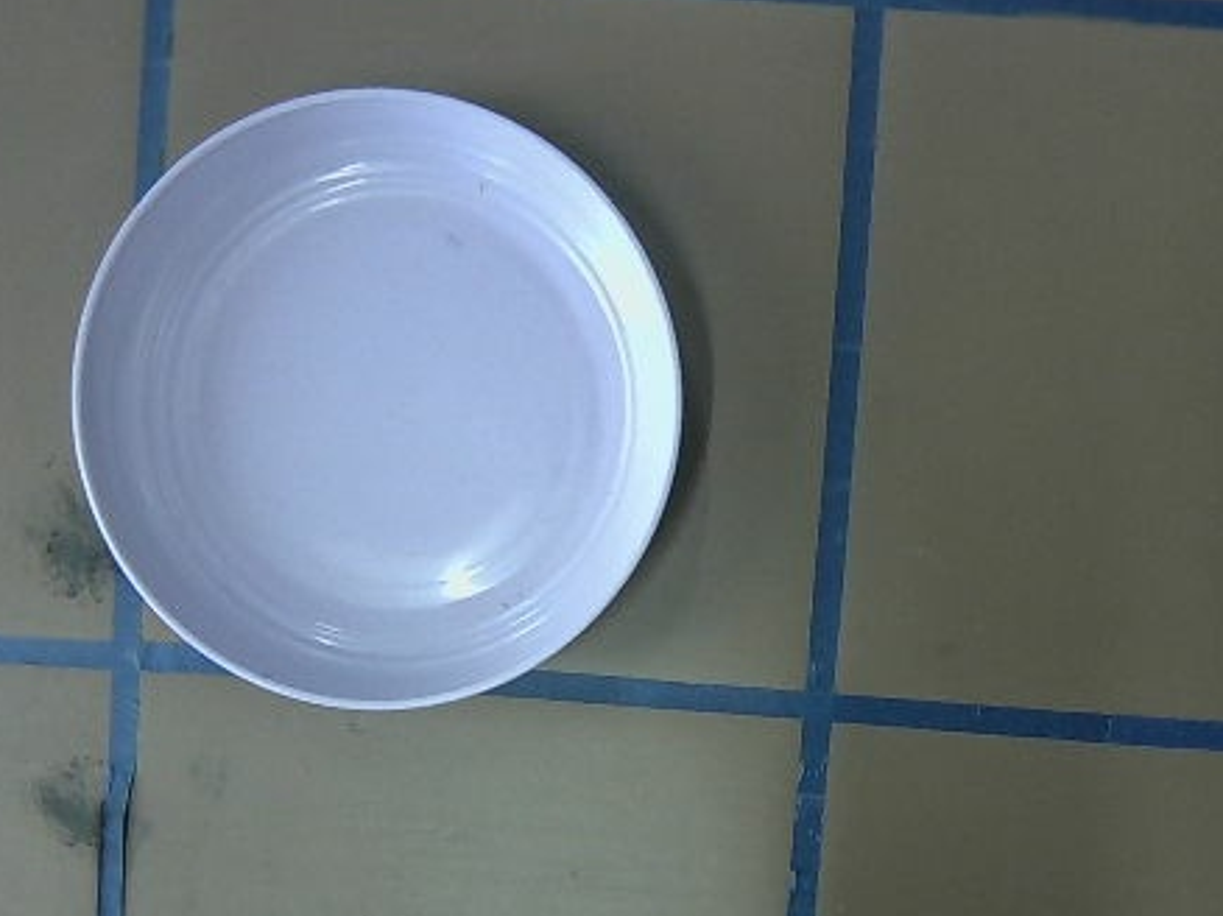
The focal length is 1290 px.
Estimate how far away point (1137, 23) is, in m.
0.42
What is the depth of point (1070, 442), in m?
0.43
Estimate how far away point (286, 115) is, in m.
0.41
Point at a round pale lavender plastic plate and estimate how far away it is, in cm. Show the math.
Location: (378, 386)
Edges: (376, 90), (376, 705)
Apparent size = 705 - 90 = 615 px
Actual size ≈ 19.6 cm
Distance from the camera = focal length * actual size / apparent size = 1290 * 19.6 / 615 = 41.1 cm
